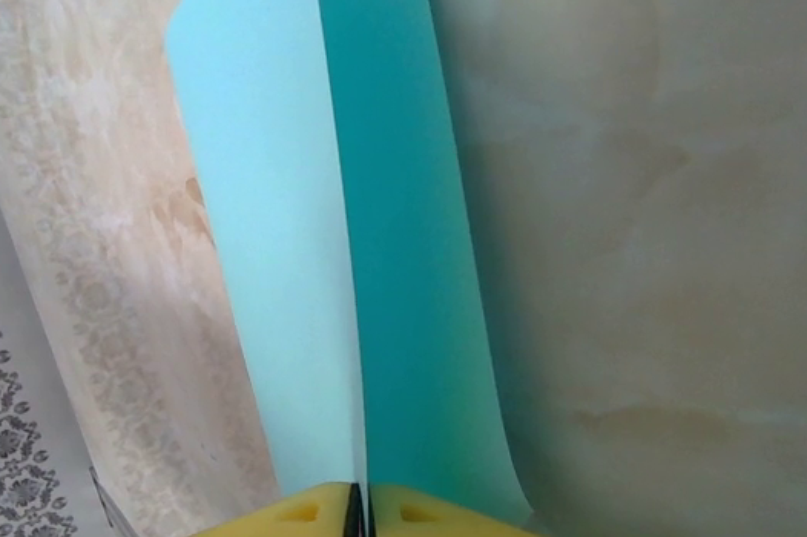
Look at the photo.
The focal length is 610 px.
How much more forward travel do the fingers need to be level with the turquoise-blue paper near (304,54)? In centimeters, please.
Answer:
About 3.0 cm
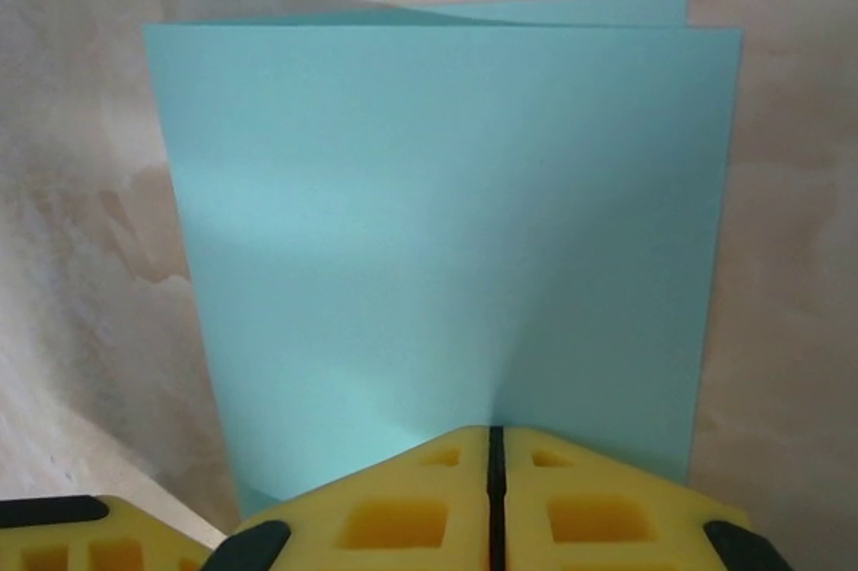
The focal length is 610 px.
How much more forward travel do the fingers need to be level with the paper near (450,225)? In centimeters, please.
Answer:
About 1.0 cm
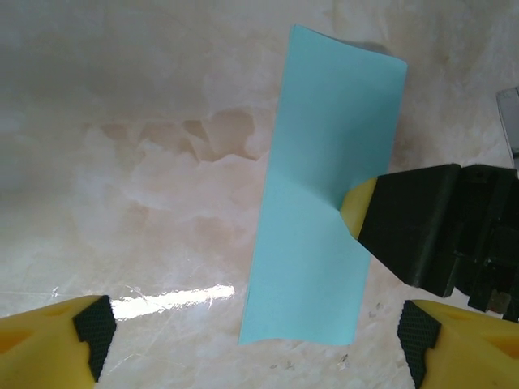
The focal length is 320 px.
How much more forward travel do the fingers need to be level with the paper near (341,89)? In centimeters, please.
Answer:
About 14.7 cm
